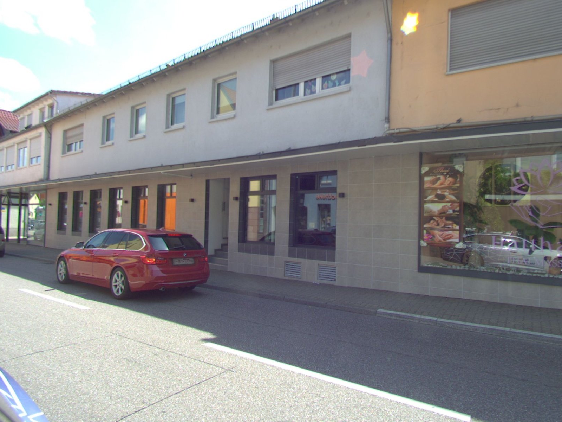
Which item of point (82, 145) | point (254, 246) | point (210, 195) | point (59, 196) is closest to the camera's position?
point (254, 246)

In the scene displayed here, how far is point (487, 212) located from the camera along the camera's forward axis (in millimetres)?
8206

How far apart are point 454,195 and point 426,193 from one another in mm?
532

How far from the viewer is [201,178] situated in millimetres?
11541

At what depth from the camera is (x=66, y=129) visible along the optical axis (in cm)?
1869

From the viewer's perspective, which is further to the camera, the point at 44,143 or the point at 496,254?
the point at 44,143

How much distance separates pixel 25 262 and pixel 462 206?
15518 mm

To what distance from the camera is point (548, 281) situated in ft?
19.6

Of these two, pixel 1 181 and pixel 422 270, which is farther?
pixel 1 181

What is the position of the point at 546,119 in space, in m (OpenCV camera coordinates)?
(4.70, -1.58, 6.14)

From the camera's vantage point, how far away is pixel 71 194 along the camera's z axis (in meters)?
17.9

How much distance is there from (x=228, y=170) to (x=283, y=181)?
206cm

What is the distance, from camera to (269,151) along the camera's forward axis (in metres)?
9.77

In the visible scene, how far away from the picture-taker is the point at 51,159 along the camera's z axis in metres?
19.7

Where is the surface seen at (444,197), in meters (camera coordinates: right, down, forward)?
(3.26, -0.25, 6.96)

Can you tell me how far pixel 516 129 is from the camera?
545 cm

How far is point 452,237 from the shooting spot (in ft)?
22.5

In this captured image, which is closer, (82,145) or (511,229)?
(511,229)

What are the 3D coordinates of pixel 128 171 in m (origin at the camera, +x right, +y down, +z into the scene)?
(-5.19, -1.31, 11.98)

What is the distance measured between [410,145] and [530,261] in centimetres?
314

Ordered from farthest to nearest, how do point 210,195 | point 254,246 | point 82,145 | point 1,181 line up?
1. point 1,181
2. point 82,145
3. point 210,195
4. point 254,246

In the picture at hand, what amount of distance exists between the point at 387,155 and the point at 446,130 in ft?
6.02

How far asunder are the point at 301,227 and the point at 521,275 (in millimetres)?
5223
